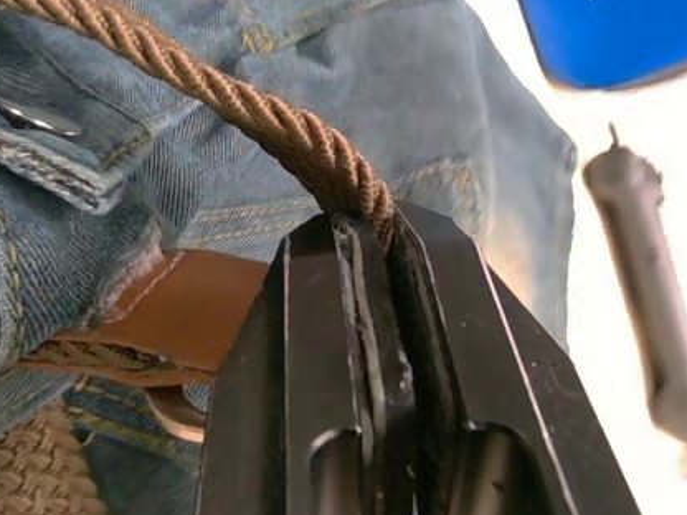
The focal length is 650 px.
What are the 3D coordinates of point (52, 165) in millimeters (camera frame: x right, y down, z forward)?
(-41, -13, 88)

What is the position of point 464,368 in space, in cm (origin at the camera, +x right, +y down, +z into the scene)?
(1.1, 1.0, 6.3)

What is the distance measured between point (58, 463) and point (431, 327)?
84mm

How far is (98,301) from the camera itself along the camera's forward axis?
96 mm

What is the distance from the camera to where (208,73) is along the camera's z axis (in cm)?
8.0

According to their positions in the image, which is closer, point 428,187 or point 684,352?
point 428,187

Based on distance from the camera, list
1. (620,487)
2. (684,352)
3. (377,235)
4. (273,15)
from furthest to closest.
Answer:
(684,352) → (273,15) → (377,235) → (620,487)

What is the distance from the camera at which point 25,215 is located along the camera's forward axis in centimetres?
8.6

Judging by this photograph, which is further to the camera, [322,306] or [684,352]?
[684,352]

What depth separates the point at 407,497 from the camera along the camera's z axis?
6.8 centimetres

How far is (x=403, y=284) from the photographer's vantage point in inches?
2.90

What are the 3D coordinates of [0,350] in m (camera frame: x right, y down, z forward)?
(-0.048, 0.013, 0.090)

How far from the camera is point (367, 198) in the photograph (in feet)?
0.27

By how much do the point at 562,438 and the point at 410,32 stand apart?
0.837ft

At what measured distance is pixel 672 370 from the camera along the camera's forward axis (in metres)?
0.51

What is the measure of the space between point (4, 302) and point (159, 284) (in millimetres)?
23

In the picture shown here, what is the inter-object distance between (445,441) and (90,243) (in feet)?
0.20

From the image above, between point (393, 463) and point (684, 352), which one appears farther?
point (684, 352)

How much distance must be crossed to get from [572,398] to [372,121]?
0.20 m

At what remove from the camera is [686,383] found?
50.9 centimetres

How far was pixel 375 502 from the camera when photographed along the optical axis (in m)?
0.07

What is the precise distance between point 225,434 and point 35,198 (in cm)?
4.9

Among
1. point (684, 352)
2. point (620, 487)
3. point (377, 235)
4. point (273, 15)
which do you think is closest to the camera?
point (620, 487)
